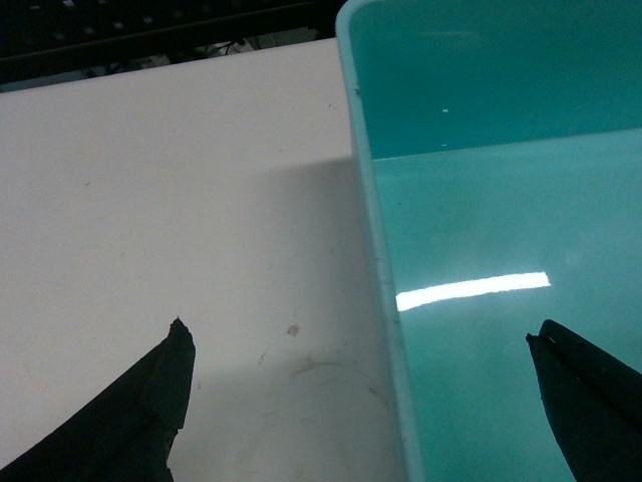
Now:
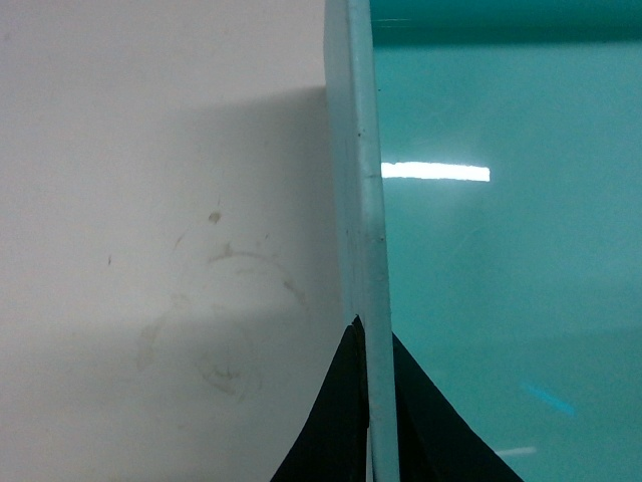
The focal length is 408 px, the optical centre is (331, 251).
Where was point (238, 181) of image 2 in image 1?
[310, 291]
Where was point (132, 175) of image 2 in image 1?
[211, 298]
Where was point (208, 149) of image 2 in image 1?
[278, 264]
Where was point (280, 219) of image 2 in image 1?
[356, 324]
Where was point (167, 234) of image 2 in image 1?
[249, 352]
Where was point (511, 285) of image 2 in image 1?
hidden
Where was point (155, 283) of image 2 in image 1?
[245, 403]
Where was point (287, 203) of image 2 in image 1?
[360, 307]
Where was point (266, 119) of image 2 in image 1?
[329, 228]
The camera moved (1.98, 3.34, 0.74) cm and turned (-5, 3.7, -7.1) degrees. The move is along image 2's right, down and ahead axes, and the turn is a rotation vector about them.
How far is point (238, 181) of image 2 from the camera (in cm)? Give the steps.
Same point in image 1: (310, 291)
Lens distortion: small
With the camera's turn undone = (310, 291) rotated by (5, -3.7, 7.1) degrees = (281, 251)
Shift in y = 251 − 181 = 70 px
Pixels from centre = 251 − 251 = 0 px
Depth = (focal length × move down − pixels from centre × move ahead) / shift = (408 × 3.34 − 0 × 0.74) / 70 = (1362.72 − 0) / 70 = 1362.72 / 70 = 19.5 cm
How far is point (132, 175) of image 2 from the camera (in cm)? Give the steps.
Same point in image 1: (211, 298)
Lens distortion: small
With the camera's turn undone = (211, 298) rotated by (5, -3.7, 7.1) degrees = (180, 246)
Shift in y = 246 − 175 = 71 px
Pixels from centre = 246 − 251 = -5 px
Depth = (focal length × move down − pixels from centre × move ahead) / shift = (408 × 3.34 − (-5) × 0.74) / 71 = (1362.72 − (-3.7)) / 71 = 1366.42 / 71 = 19.2 cm
